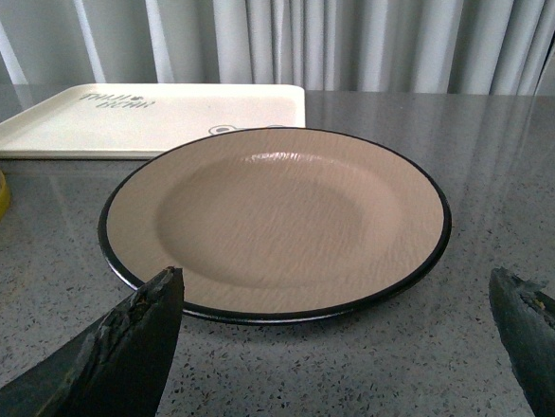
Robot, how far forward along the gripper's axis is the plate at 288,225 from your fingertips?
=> 15.4cm
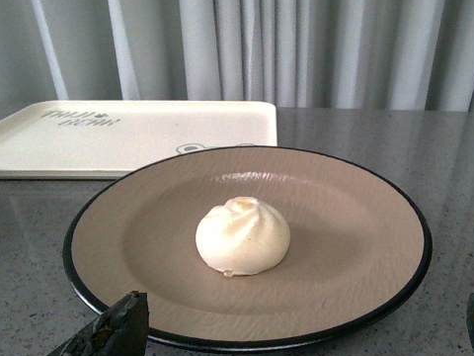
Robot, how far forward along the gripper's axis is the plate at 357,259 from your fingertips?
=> 12.2cm
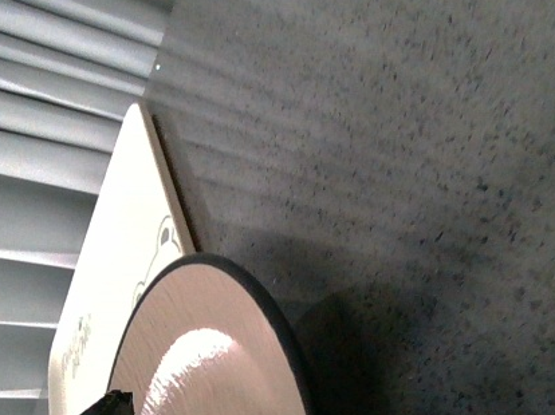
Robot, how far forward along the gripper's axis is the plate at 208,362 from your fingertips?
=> 11.7cm
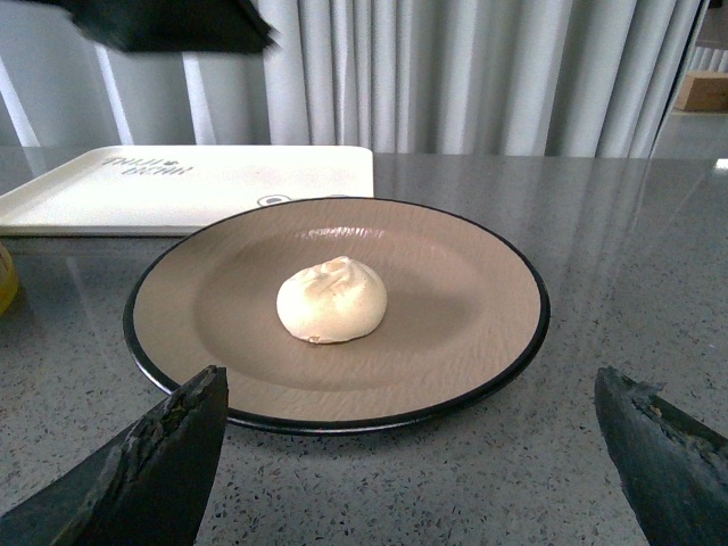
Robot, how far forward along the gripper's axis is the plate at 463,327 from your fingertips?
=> 12.5cm
